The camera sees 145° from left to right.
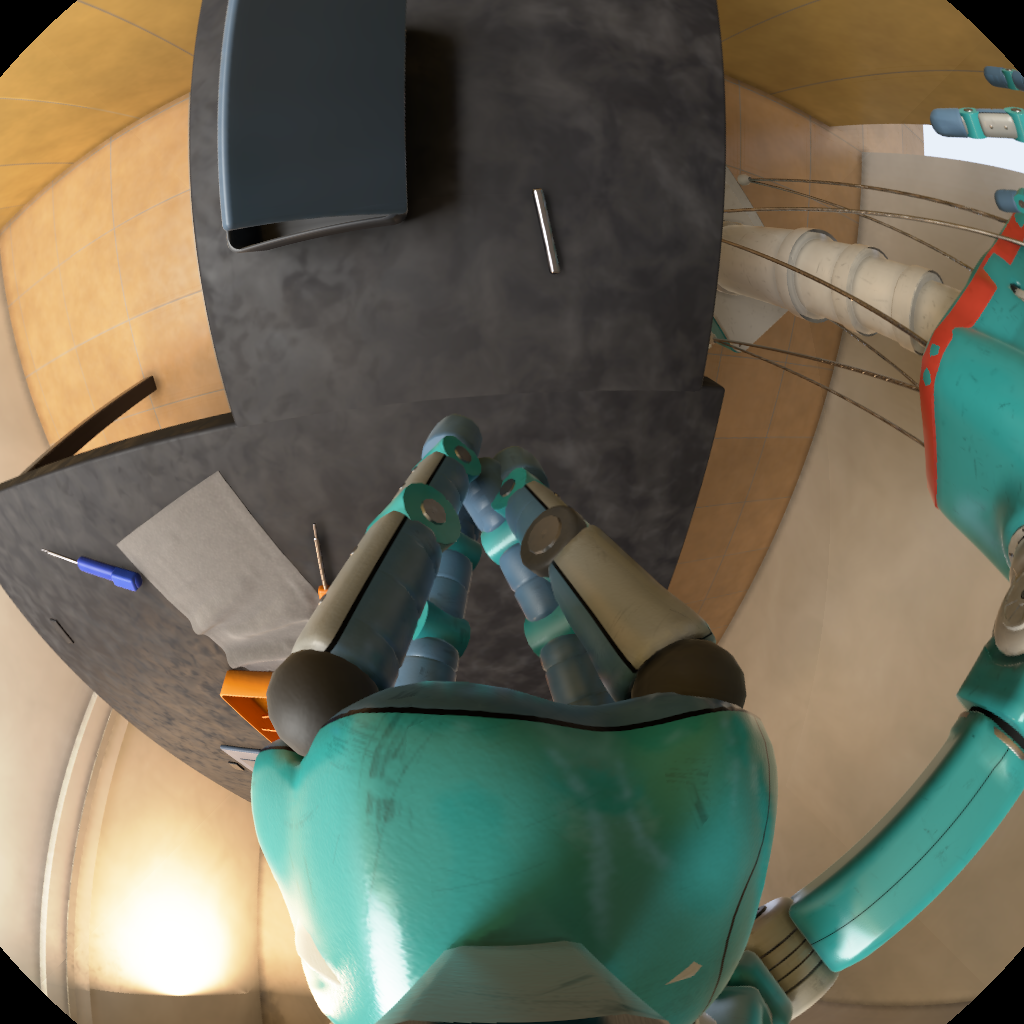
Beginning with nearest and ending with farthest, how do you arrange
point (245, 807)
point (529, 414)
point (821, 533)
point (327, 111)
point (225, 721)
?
point (327, 111)
point (529, 414)
point (225, 721)
point (821, 533)
point (245, 807)

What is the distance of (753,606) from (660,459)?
74.51 inches

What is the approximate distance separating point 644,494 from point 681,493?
0.156 ft

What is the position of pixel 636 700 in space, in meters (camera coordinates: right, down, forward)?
(0.014, 0.022, 0.041)

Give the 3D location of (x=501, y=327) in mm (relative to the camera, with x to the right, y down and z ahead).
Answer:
(-8, -144, 294)

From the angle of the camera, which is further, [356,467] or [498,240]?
[356,467]

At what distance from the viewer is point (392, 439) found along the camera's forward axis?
1.108ft

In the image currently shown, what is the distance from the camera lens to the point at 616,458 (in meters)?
0.38

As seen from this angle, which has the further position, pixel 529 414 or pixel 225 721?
pixel 225 721

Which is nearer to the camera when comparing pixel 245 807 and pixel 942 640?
pixel 942 640

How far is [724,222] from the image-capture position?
626 mm

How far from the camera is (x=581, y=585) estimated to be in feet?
0.21

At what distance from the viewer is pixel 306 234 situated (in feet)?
0.62

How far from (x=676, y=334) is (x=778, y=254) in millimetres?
430

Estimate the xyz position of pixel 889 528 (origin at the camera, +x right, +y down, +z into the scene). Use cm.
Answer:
(131.4, 5.7, 97.5)

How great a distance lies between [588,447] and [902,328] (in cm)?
36.6

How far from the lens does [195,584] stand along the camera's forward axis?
0.40 m

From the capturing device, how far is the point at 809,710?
1337mm

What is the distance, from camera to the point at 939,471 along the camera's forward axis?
25.0cm

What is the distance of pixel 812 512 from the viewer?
1.38 meters

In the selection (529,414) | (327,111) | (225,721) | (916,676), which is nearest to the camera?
(327,111)

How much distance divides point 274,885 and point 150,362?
295.1cm

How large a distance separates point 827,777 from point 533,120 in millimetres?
2221
